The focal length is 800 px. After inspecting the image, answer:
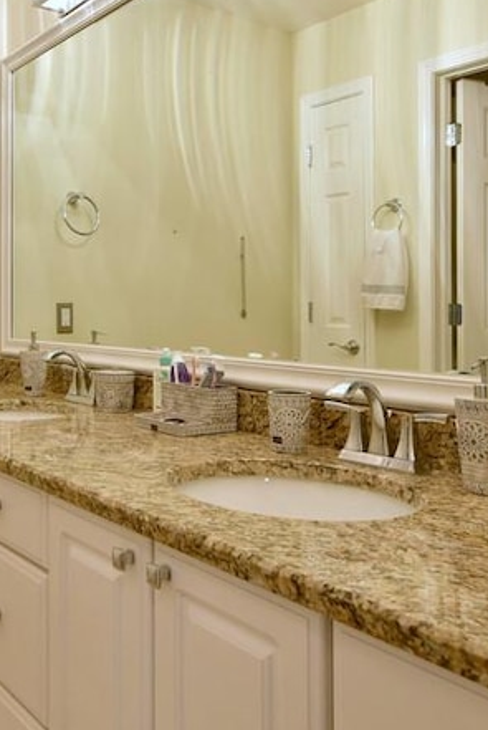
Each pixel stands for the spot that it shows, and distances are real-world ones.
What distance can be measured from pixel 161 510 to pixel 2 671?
65cm

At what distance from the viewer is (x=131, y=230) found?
7.45ft

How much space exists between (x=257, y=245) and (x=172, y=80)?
23.5 inches

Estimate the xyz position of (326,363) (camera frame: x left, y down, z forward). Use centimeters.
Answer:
(-16, -1, 163)

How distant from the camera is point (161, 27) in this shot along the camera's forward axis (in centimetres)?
206

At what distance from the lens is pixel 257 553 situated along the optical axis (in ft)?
3.03

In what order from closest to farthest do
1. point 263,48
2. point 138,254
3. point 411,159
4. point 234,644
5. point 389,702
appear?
1. point 389,702
2. point 234,644
3. point 411,159
4. point 263,48
5. point 138,254

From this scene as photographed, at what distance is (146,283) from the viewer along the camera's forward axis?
221 cm

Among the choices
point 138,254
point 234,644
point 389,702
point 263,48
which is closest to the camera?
point 389,702

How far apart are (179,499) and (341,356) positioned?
55cm

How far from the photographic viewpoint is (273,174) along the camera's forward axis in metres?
1.74

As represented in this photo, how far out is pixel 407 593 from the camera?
817 mm

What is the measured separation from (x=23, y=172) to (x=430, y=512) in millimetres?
2029

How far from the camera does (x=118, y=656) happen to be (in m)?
1.17

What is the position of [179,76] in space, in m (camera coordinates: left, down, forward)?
(0.17, -0.76, 2.04)

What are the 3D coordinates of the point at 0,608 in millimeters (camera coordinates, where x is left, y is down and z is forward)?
(457, 450, 1505)

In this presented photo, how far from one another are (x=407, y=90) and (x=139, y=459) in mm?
827

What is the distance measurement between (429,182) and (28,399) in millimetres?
1421

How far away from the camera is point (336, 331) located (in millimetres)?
1609

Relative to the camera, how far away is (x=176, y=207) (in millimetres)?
2106

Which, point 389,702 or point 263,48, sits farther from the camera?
point 263,48

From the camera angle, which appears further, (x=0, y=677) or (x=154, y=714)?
(x=0, y=677)

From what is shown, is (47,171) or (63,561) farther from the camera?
(47,171)
